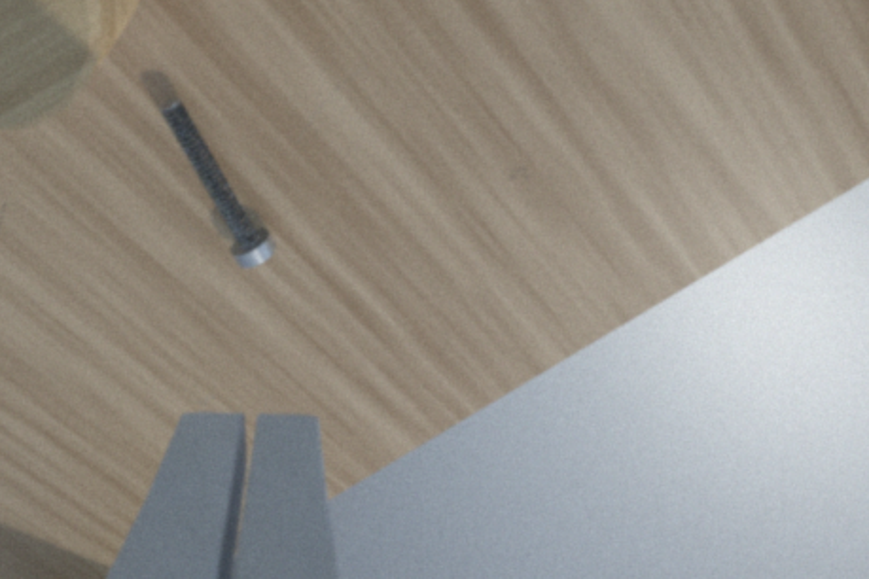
Gripper pointing at the spot at pixel (x=110, y=140) with under 1 centimetre of offset from its axis?
[a] Yes
[b] No
-> [b] No
How far are the pincers' tips from the bolt?
[a] 12.7 centimetres
[b] 2.6 centimetres
[c] 5.8 centimetres
[d] 1.2 centimetres
-> [c] 5.8 centimetres
After a 3 centimetres push forward along its pointing axis, is the end effector still shy of the spot at pixel (x=110, y=140)?
[a] Yes
[b] No
-> [a] Yes
